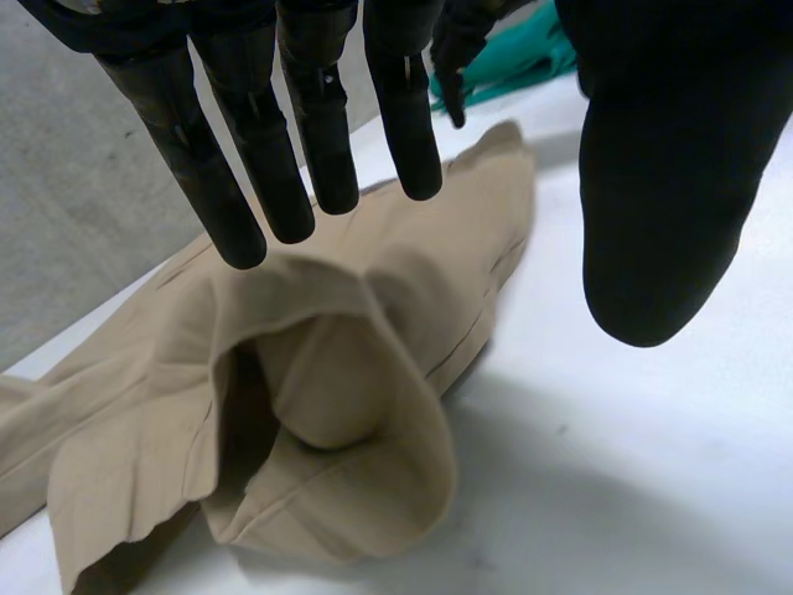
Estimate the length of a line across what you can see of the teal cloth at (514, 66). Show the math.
Actual size ≈ 7.3 cm
Edge pixels: (500, 32), (523, 87)
Apparent size = sqrt((523 - 500)^2 + (87 - 32)^2) = 60 px
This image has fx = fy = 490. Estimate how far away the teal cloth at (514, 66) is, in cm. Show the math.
Depth = focal length * actual size / apparent size = 490 * 7.3 / 60 = 59.6 cm
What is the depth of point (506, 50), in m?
0.579
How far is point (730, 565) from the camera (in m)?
0.143
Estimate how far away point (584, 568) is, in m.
0.156
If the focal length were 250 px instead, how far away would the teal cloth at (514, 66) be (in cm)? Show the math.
Depth = focal length * actual size / apparent size = 250 * 7.3 / 60 = 30.4 cm
